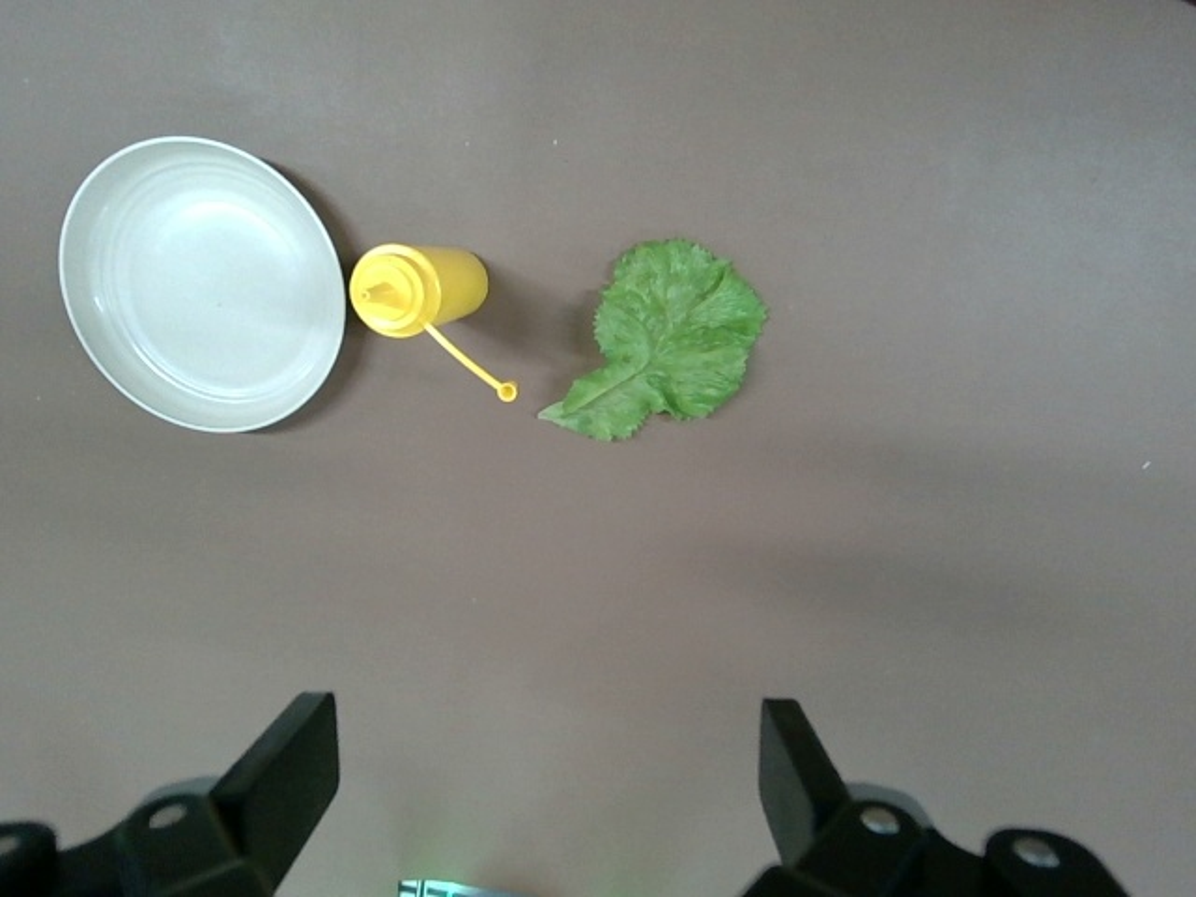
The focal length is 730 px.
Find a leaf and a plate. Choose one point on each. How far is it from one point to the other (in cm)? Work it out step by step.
Leaf: at (679, 318), depth: about 49.8 cm
Plate: at (200, 275), depth: about 50.7 cm
Difference in the image plane: about 33.8 cm
Depth difference = 50.7 - 49.8 = 0.9 cm
Total distance = sqrt(difference in the image plane^2 + depth difference^2) = sqrt(33.8^2 + 0.9^2) = 33.8 cm
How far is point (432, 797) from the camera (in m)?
0.633
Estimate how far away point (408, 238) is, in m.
0.501
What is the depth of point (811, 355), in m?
0.511
